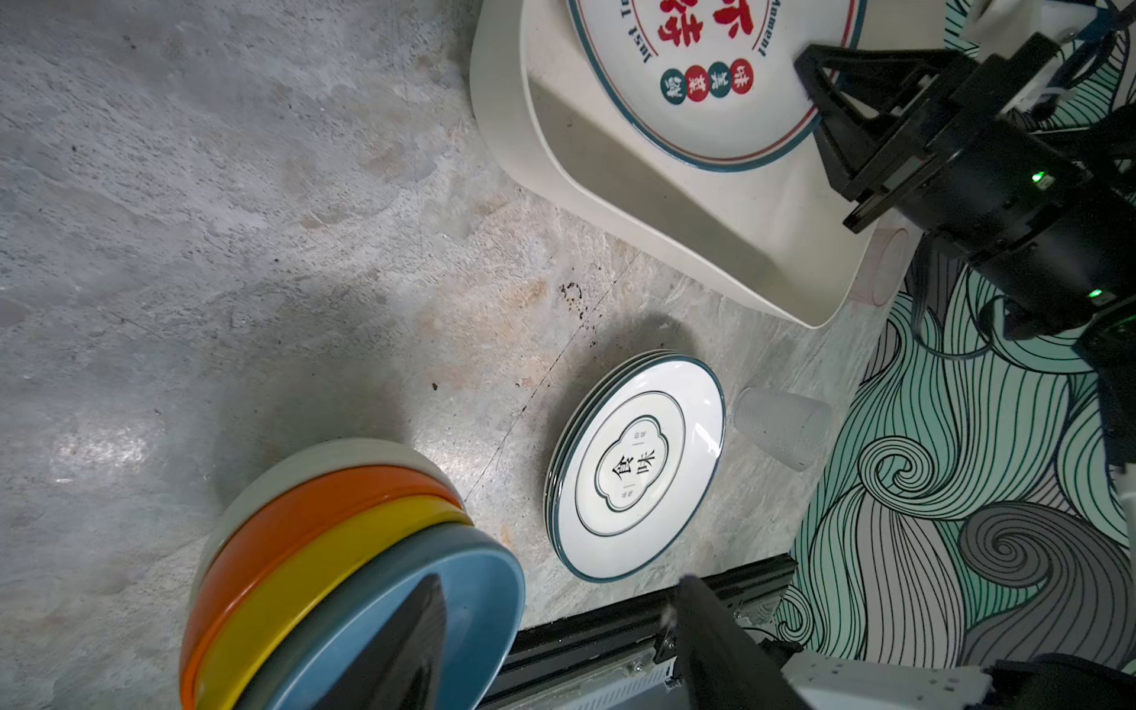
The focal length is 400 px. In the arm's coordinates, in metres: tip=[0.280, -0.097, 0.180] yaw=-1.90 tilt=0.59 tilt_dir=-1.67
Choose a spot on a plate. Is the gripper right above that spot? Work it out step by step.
Plate: at (692, 63)
Going straight down, the gripper lands at: (388, 369)
Offset right in the picture ≈ 0.182 m
Offset up in the picture ≈ 0.159 m
Picture right, in the arm's axes = (cos(yaw), sin(yaw)) = (cos(-1.90), sin(-1.90)) = (-0.323, -0.946)
Picture up, in the arm's axes = (-sin(yaw), cos(yaw)) = (0.946, -0.323)
Move = offset right × picture right + offset up × picture up = 0.182 × (-0.323, -0.946) + 0.159 × (0.946, -0.323) = (0.092, -0.224) m
Target = tip + move = (0.280, -0.097) + (0.092, -0.224) = (0.372, -0.321) m
Length of the move = √(0.092² + (-0.224)²) = 0.242 m
Lined up (within 0.02 m)? 0.242 ≥ 0.02, so no
